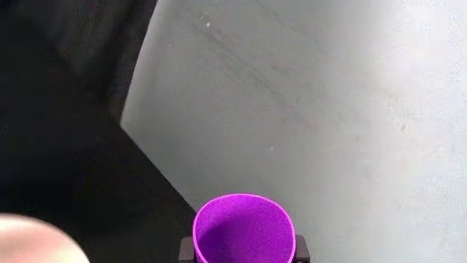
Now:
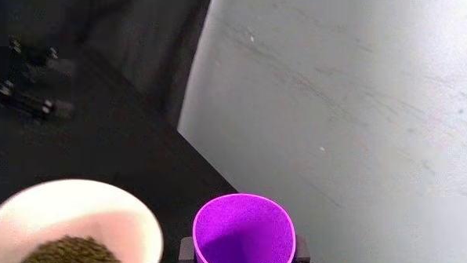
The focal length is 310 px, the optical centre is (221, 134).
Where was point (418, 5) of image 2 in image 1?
[376, 15]
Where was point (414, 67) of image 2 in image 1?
[367, 76]
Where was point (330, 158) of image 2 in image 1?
[279, 157]
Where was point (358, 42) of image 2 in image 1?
[316, 44]
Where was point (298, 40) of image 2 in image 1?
[256, 33]
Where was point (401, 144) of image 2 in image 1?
[347, 150]
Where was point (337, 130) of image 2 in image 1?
[288, 131]
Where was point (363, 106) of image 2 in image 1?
[315, 109]
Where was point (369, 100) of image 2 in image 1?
[321, 104]
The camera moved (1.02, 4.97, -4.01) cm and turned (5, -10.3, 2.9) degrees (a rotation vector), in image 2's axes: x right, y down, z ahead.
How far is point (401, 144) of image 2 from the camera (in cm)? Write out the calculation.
In image 1: (347, 150)
Lens distortion: small
With the camera's turn undone = (347, 150) rotated by (-5, 10.3, -2.9) degrees = (421, 172)
Shift in y = 172 - 144 = 28 px
Pixels from centre = 172 - 134 = 38 px
Depth = (focal length * move down - pixels from centre * move ahead) / shift = (310 * 4.97 - 38 * (-4.01)) / 28 = (1540.7 - (-152.38)) / 28 = 1693.08 / 28 = 60.5 cm
